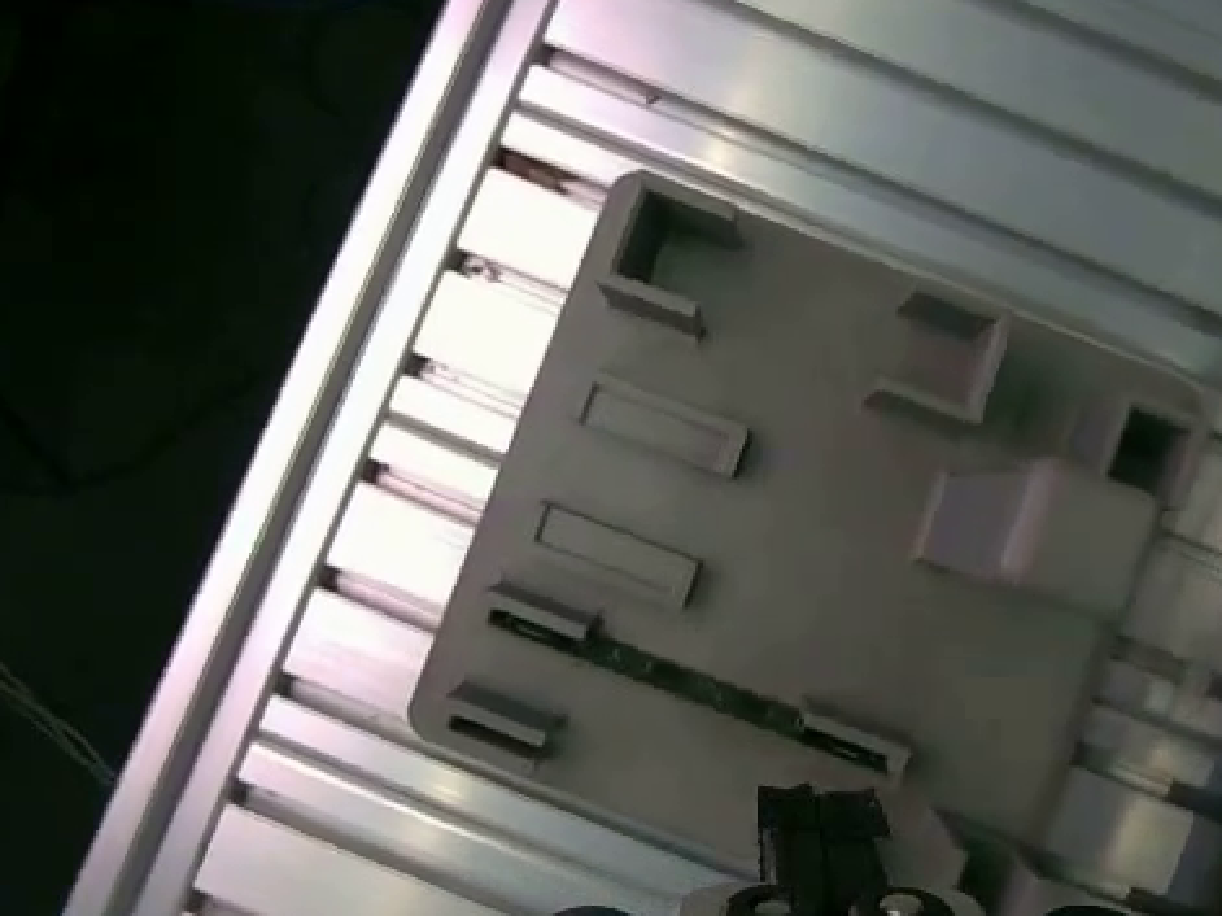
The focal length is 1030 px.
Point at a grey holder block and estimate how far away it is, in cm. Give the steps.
Location: (649, 421)
Edges: (588, 397), (741, 454)
Apparent span = sqrt((741 - 588)**2 + (454 - 397)**2) = 163 px
True span ~ 5.5 cm
Depth = focal length * true span / apparent span = 1030 * 5.5 / 163 = 34.8 cm
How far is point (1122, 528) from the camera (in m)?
0.21
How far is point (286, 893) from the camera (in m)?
0.35
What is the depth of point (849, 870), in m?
0.13
